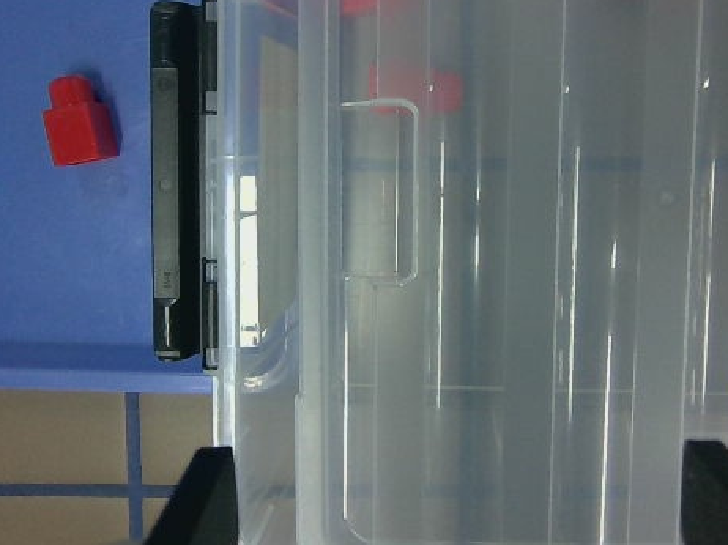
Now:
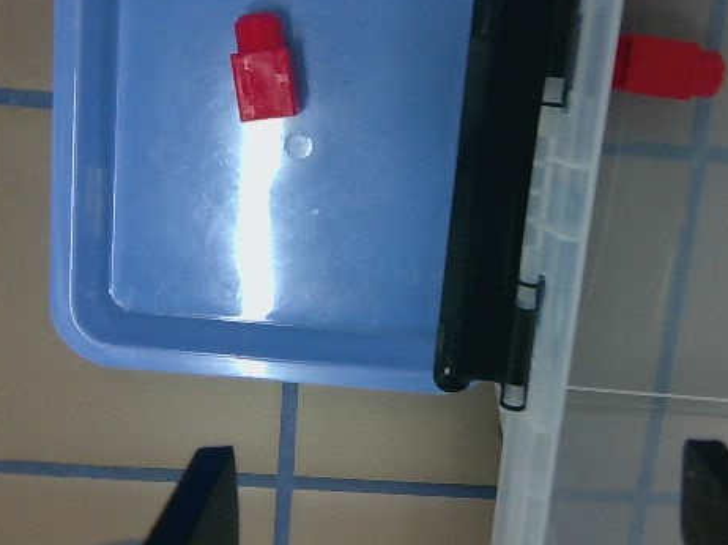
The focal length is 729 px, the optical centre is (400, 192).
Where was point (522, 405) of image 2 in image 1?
[217, 365]
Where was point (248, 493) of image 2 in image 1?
[103, 504]
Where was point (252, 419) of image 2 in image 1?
[101, 433]
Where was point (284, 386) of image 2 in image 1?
[126, 397]
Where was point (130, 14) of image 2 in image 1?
out of view
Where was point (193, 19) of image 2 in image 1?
[23, 86]
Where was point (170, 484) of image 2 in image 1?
[34, 497]
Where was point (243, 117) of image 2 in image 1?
[56, 162]
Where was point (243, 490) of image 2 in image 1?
[98, 501]
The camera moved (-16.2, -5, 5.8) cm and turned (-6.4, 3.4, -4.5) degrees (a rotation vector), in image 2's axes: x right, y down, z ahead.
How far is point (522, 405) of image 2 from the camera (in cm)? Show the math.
In image 1: (217, 365)
Lens distortion: small
Without the rotation = (217, 365) rotated by (6.4, -3.4, 4.5) degrees = (164, 267)
Shift in x = 164 − 522 = -358 px
Pixels from centre = 164 − 400 = -236 px
Depth = (focal length × move right − pixels from centre × move ahead) / shift = (729 × (-16.2) − (-236) × 5.8) / (-358) = (-11809.8 − (-1368.8)) / (-358) = -10441 / (-358) = 29.2 cm
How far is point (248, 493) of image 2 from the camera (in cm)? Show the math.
In image 1: (103, 504)
Lens distortion: small
Without the rotation = (103, 504) rotated by (6.4, -3.4, 4.5) degrees = (44, 393)
Shift in x = 44 − 248 = -204 px
Pixels from centre = 44 − 400 = -356 px
Depth = (focal length × move right − pixels from centre × move ahead) / shift = (729 × (-16.2) − (-356) × 5.8) / (-204) = (-11809.8 − (-2064.8)) / (-204) = -9745 / (-204) = 47.8 cm
